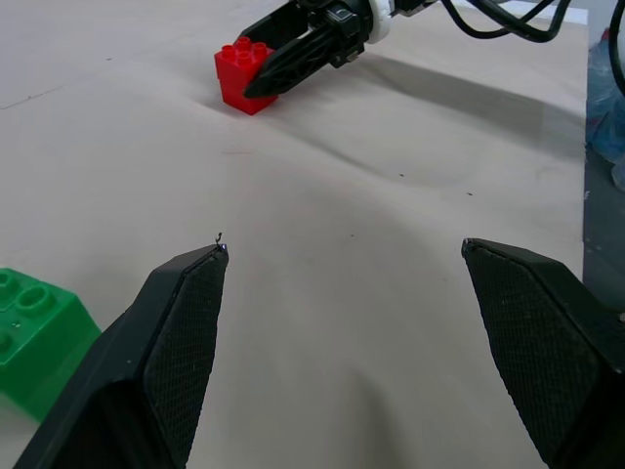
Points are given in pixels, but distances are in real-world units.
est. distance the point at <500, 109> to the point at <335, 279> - 8.8 inches
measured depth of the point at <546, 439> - 2.7 inches
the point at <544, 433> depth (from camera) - 2.7 inches
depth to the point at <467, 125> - 11.3 inches
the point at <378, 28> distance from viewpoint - 10.3 inches
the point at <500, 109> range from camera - 12.1 inches
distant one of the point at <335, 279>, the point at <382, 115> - The point at <382, 115>
